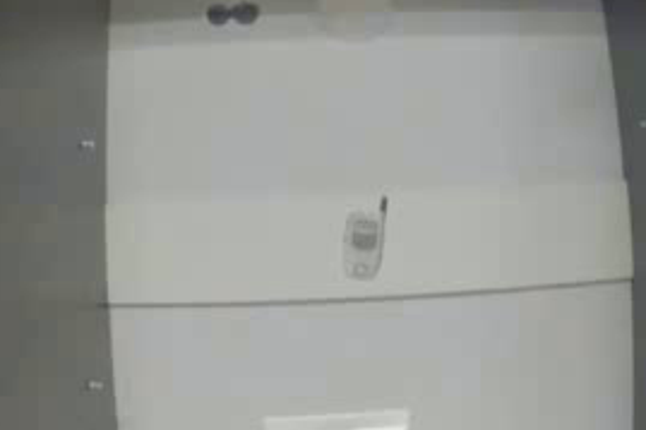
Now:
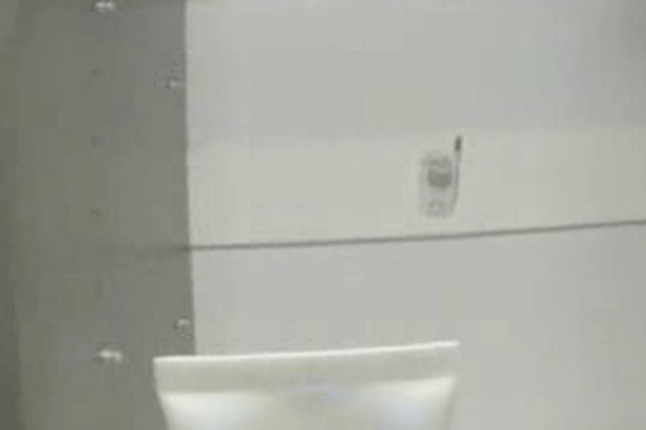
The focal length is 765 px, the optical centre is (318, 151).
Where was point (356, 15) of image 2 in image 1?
[284, 65]
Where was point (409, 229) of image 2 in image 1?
[332, 291]
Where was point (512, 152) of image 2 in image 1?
[442, 211]
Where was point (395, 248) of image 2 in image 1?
[316, 310]
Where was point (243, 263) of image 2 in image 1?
[156, 322]
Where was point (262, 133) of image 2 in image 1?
[181, 189]
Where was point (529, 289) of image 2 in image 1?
[456, 352]
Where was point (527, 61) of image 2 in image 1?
[460, 113]
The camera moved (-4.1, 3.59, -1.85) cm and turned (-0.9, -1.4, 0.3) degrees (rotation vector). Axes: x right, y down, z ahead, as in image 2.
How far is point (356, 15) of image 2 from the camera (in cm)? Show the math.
Match in image 1: (284, 65)
Lens distortion: too large to triangulate
Estimated depth ≈ 55.5 cm
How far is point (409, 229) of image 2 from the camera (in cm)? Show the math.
Match in image 1: (332, 291)
Lens distortion: too large to triangulate
Estimated depth ≈ 52.2 cm
